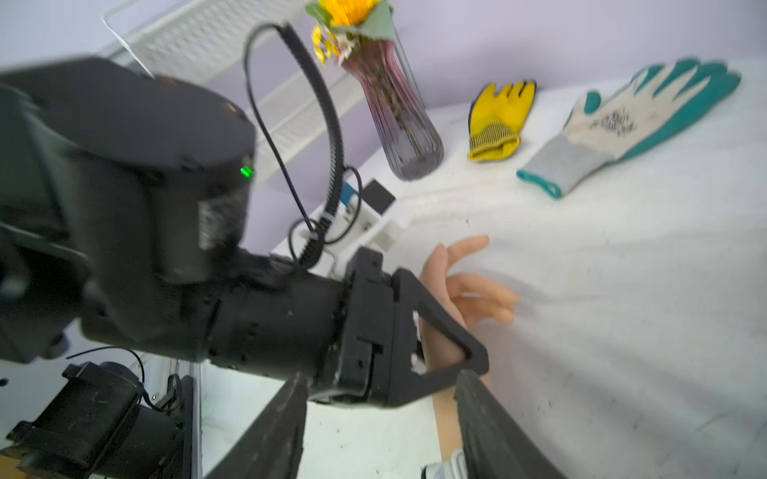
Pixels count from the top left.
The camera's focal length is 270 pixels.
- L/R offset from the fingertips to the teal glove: 26 centimetres to the right
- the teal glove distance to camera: 31 centimetres
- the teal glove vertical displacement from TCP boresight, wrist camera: 5 centimetres up
